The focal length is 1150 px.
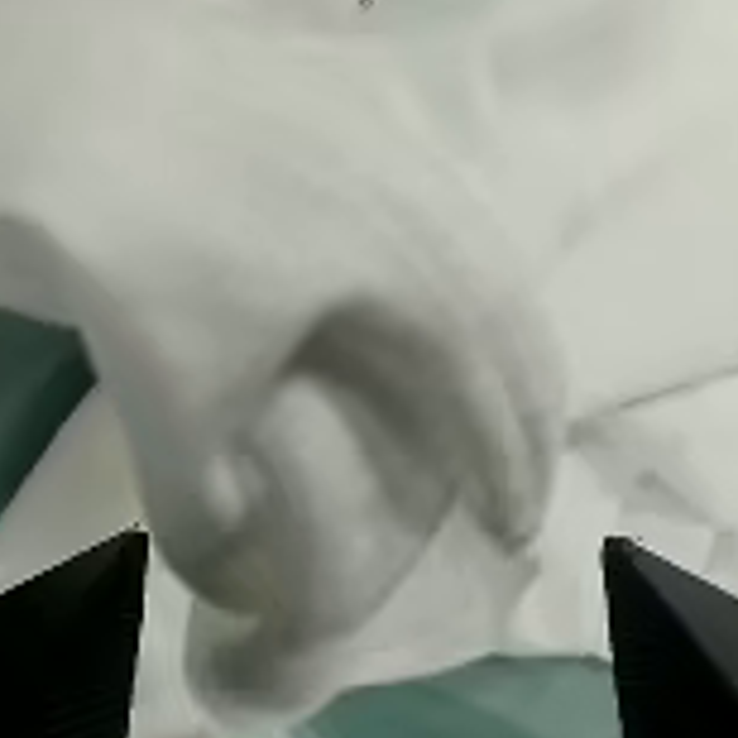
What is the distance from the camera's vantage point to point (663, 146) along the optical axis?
313 mm

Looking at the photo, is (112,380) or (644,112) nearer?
(112,380)

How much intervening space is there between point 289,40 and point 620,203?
127 mm

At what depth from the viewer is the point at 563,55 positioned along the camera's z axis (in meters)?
0.27

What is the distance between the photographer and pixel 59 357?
19.4 cm

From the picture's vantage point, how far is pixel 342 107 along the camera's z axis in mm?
224

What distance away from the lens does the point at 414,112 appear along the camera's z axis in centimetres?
24.0

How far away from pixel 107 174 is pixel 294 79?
0.04 metres

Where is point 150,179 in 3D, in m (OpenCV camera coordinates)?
(-0.037, -0.032, 0.196)

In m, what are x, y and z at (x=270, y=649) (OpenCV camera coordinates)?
(-0.022, 0.062, 0.254)

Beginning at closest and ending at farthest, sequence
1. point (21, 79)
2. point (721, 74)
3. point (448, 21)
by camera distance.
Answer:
point (21, 79), point (448, 21), point (721, 74)

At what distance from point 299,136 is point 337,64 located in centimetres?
1.6

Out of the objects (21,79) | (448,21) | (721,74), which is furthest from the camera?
(721,74)

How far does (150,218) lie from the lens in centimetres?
19.7

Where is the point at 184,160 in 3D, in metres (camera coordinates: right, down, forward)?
(-0.032, -0.036, 0.200)

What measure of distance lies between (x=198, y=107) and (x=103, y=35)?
0.02 m

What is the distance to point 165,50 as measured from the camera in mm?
191

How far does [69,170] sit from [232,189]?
33mm

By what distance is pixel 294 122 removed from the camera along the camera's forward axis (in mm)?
216

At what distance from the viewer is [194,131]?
20.0 cm

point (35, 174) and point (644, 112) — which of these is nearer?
point (35, 174)

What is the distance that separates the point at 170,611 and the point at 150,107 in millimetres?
100

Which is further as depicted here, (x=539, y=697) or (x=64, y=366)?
(x=539, y=697)
